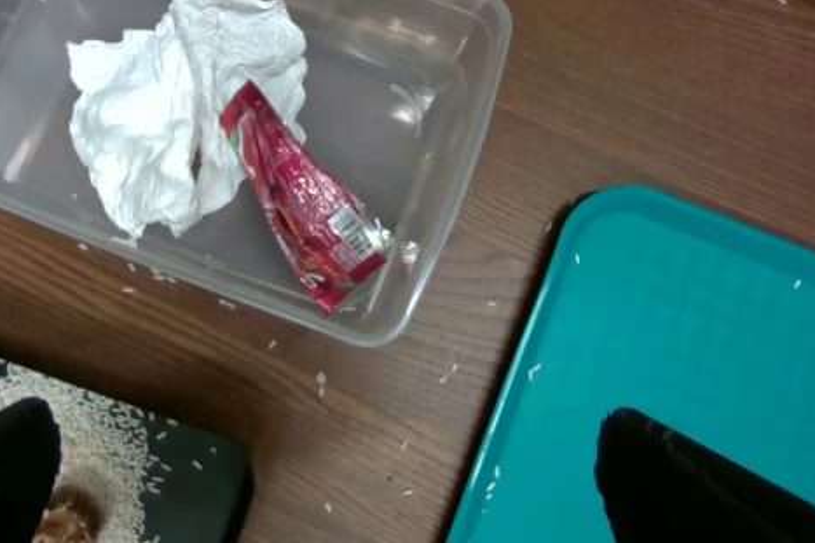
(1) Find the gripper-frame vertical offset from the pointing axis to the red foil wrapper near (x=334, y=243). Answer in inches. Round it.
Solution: Shift 3 in down.
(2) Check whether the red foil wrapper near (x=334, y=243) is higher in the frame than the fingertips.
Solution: Yes.
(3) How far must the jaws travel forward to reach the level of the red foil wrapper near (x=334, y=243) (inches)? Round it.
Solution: I'd say 9 in.
